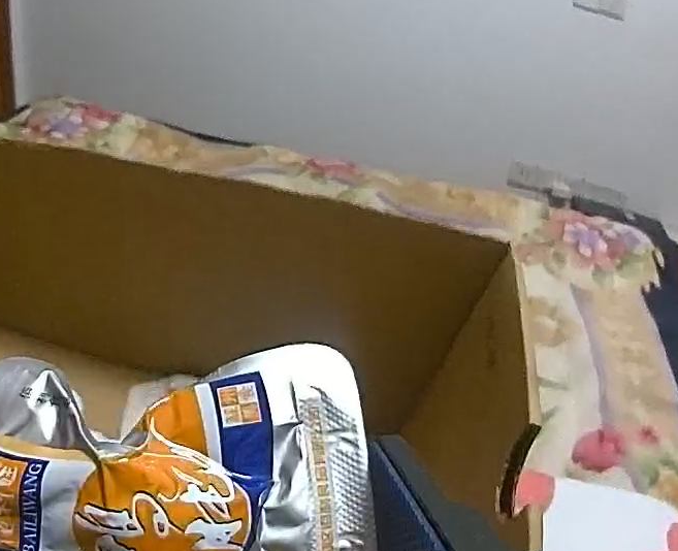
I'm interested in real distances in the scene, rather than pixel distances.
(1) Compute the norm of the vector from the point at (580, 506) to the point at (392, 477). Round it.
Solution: 25 centimeters
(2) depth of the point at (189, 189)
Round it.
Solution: 28 centimeters
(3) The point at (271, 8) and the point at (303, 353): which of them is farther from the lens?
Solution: the point at (271, 8)
